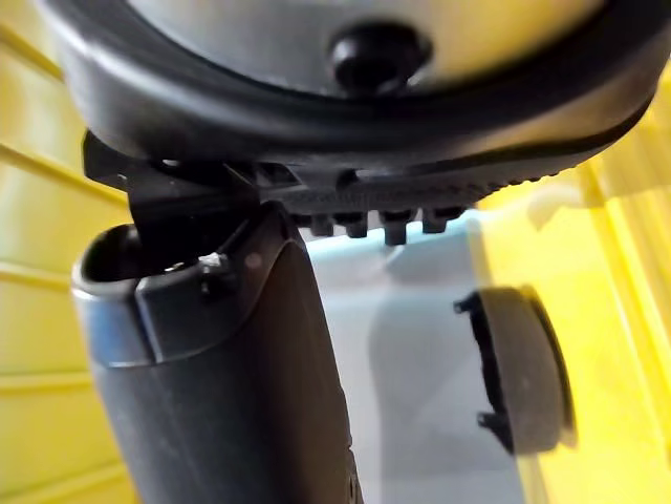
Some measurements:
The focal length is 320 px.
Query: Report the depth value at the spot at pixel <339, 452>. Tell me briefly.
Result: 3.4 inches, roughly.
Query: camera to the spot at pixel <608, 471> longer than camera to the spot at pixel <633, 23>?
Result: Yes
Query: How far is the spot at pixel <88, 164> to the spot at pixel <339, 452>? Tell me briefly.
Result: Estimated: 3.6 inches.
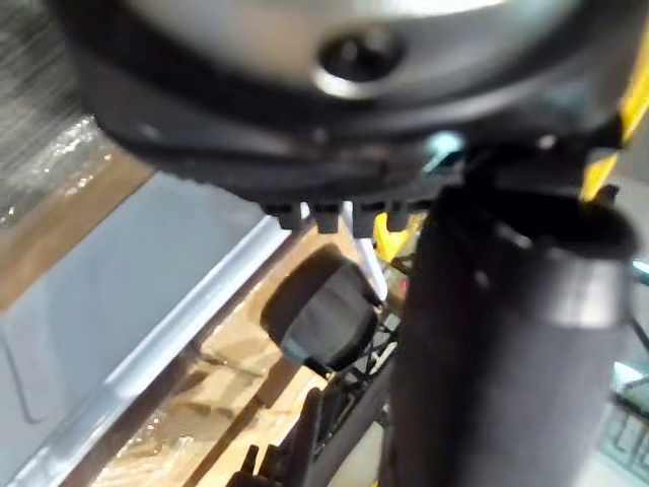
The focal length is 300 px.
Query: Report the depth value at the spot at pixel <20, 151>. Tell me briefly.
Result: 21.8 inches, roughly.
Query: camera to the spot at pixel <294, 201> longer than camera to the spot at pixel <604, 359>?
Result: Yes
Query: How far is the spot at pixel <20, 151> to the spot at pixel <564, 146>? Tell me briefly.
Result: Estimated: 32.5 inches.
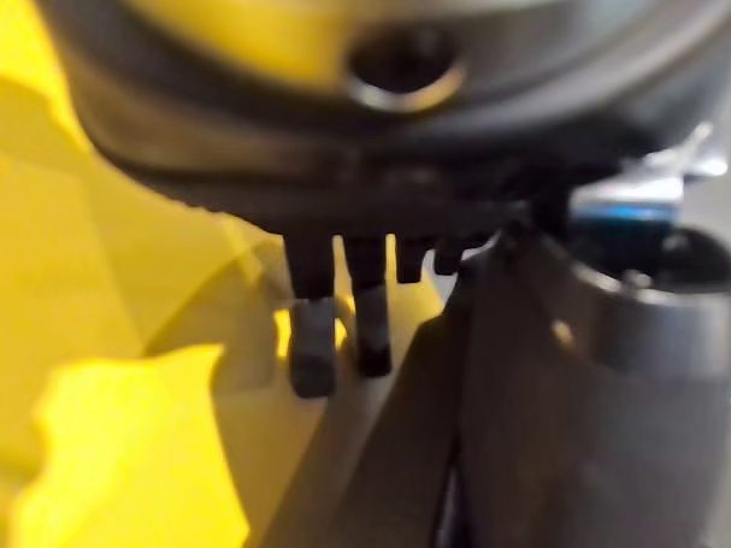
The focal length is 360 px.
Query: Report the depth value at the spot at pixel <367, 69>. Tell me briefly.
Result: 1.8 inches, roughly.
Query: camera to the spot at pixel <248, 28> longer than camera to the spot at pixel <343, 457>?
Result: No
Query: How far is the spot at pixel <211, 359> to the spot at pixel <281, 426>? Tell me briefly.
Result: Estimated: 1.0 inches.
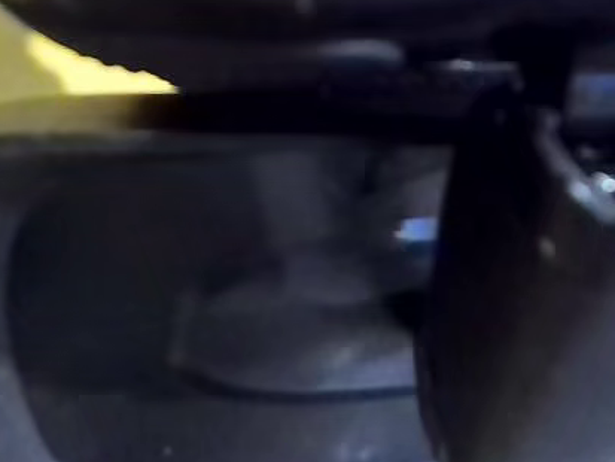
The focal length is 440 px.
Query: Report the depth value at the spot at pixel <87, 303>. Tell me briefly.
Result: 5.0 inches, roughly.
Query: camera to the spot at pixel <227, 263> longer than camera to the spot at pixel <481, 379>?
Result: Yes
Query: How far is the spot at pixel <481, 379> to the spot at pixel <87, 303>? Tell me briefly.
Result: Estimated: 4.1 inches.
